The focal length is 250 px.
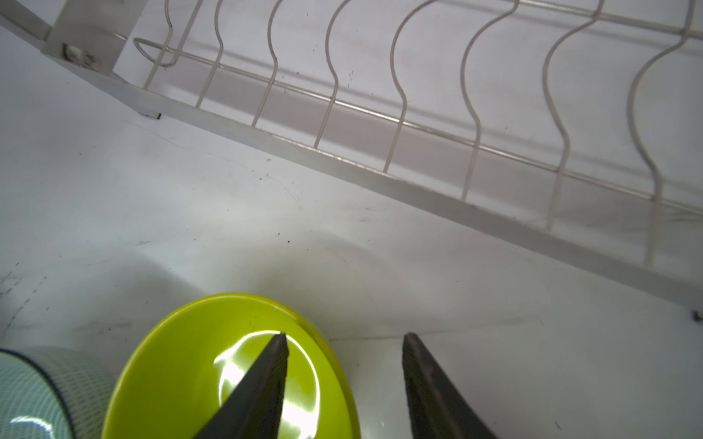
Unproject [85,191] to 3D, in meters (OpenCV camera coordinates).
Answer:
(-0.200, -0.012, 0.191)

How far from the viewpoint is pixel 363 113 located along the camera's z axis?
6.63 inches

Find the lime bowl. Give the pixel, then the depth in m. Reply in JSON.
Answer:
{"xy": [228, 379], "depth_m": 0.148}

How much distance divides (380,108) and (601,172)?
0.449ft

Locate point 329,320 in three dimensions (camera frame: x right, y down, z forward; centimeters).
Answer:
(-0.8, 6.6, 15.4)

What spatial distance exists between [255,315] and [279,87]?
146mm

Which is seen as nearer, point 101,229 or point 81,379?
point 81,379

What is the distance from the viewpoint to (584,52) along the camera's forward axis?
0.156m

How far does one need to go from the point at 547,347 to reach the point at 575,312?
2.4 cm

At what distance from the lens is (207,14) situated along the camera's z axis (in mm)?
199

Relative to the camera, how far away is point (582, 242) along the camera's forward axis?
0.142 meters

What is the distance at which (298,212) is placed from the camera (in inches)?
6.55

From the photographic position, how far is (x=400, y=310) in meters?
0.150

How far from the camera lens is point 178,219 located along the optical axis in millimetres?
177

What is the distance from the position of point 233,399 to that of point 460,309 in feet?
0.422

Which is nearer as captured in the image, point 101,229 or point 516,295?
point 516,295

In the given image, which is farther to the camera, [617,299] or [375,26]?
[375,26]

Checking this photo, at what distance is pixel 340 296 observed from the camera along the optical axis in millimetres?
155
